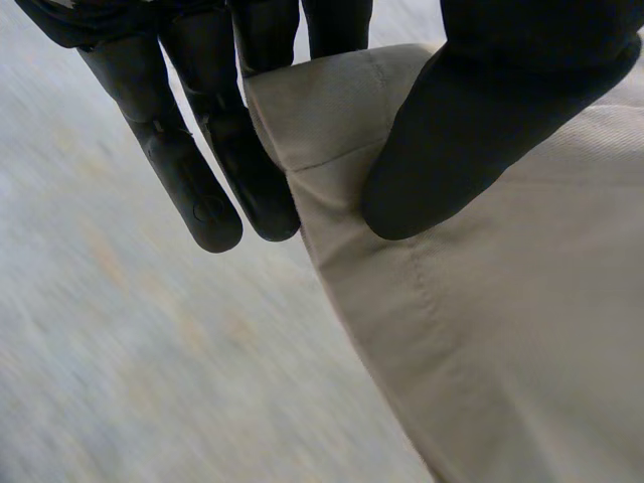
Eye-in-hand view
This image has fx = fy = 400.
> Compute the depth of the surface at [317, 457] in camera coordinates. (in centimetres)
about 48.2 centimetres
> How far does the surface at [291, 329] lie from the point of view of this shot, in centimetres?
about 51.4 centimetres
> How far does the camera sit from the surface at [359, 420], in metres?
about 0.499 metres
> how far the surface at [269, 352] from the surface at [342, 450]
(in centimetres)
about 15.1 centimetres
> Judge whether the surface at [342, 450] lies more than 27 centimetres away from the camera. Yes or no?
yes
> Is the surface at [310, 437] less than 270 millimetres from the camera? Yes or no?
no
